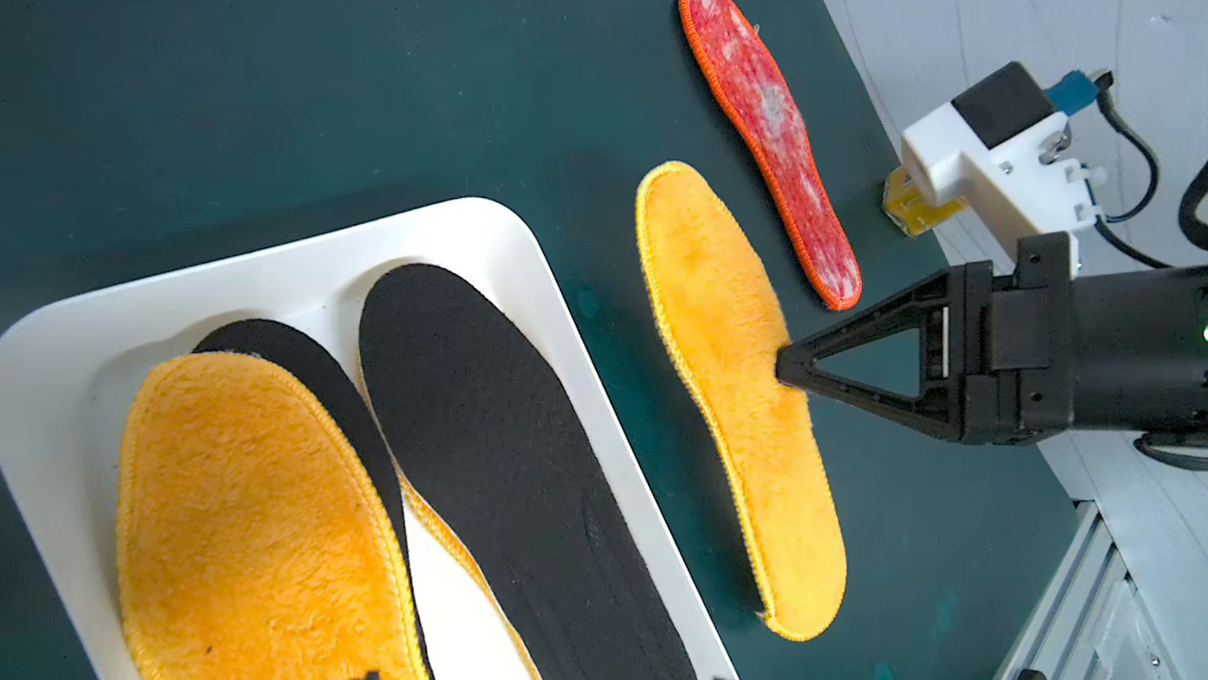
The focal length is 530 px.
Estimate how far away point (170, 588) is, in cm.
16.0
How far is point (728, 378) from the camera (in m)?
0.256
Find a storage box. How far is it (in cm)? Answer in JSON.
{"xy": [44, 413], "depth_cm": 15.7}
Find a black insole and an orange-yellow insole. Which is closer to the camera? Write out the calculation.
Black insole: at (503, 488), depth: about 21.6 cm
Orange-yellow insole: at (258, 544), depth: about 17.1 cm
Depths: 17.1 < 21.6
Closer to the camera: orange-yellow insole
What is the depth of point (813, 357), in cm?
25.8
